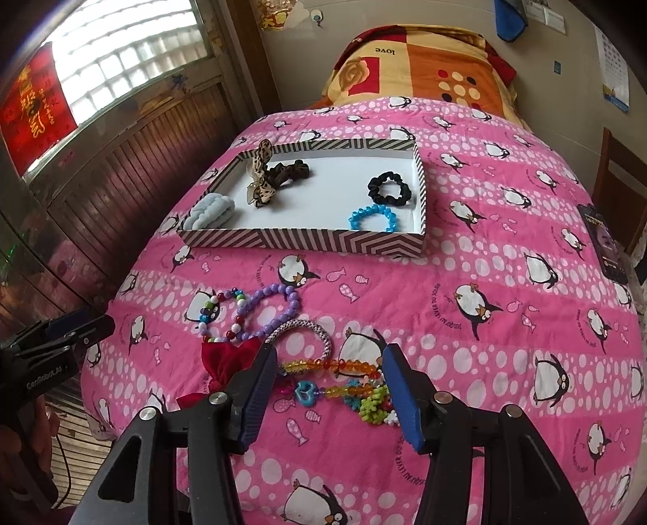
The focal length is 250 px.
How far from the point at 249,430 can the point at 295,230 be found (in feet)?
0.698

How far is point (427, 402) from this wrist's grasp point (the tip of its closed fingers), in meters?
0.065

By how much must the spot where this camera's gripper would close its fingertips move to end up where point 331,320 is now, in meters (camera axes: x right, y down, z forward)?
(0.005, -0.004, 0.101)

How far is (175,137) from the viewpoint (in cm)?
47.3

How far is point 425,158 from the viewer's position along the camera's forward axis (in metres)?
0.362

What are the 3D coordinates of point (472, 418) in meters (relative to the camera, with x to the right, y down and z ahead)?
(0.051, 0.046, 0.066)

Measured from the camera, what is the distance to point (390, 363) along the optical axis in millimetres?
108

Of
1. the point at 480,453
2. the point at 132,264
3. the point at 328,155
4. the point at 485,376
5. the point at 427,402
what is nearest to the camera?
the point at 427,402

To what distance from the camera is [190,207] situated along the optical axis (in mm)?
395

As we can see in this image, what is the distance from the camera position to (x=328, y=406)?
0.186 metres

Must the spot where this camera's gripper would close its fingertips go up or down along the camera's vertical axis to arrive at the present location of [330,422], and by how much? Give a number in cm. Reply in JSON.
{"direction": "down", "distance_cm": 7.2}

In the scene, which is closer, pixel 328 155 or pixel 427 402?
pixel 427 402

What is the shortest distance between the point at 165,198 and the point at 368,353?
0.603 metres

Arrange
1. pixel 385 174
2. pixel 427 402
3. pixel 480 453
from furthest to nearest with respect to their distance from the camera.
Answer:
pixel 385 174, pixel 480 453, pixel 427 402

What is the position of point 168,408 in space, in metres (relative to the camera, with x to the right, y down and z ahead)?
(-0.165, 0.128, 0.201)

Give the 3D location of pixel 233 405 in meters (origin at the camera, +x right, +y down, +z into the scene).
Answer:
(-0.031, 0.040, 0.073)

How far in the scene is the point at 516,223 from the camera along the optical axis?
256mm

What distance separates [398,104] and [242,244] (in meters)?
0.462

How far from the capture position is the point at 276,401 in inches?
7.66

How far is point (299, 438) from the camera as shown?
17.3 centimetres

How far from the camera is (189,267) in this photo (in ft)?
1.018

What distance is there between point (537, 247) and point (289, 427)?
13.65 inches

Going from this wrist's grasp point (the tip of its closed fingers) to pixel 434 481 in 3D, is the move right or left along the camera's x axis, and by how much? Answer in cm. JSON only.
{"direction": "right", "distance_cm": 2.6}

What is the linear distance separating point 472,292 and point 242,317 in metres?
0.233

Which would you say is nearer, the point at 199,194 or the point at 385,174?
the point at 385,174

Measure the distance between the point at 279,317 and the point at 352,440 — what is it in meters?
0.129

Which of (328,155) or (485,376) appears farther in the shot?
(328,155)
